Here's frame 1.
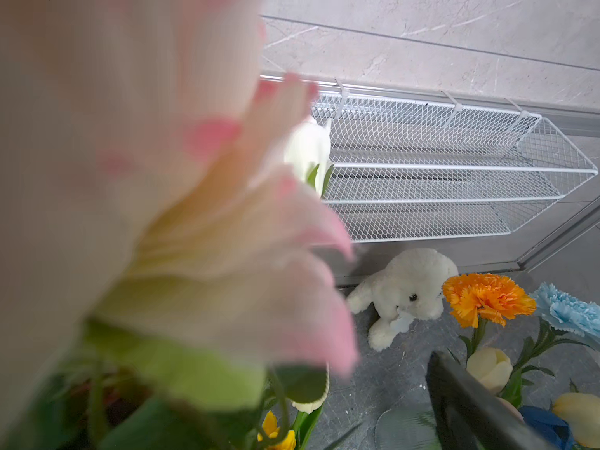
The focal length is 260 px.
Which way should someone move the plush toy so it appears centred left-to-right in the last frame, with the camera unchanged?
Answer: left
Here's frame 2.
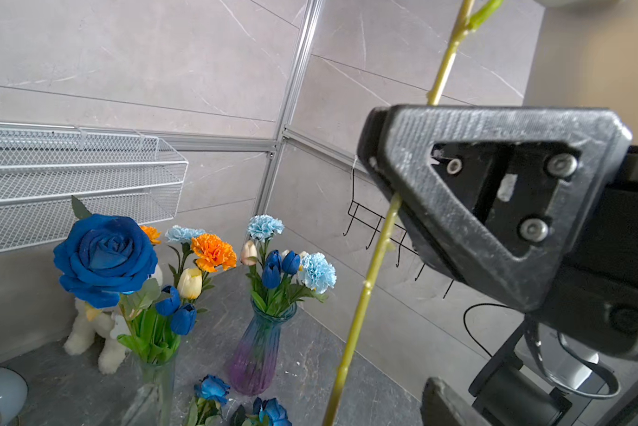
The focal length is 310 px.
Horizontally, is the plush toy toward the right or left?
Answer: left
